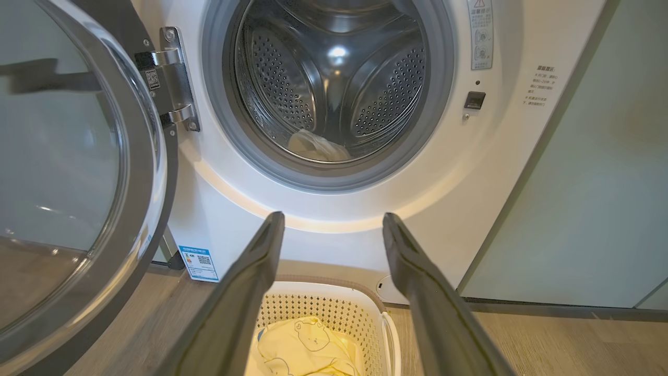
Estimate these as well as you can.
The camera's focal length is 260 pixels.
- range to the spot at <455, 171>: 38.9 centimeters.
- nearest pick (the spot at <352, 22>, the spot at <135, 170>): The spot at <135, 170>.
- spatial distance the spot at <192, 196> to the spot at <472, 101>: 46.2 centimeters.
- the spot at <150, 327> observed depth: 53.3 centimeters.
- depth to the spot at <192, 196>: 44.7 centimeters.
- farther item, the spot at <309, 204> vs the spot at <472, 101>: The spot at <309, 204>.
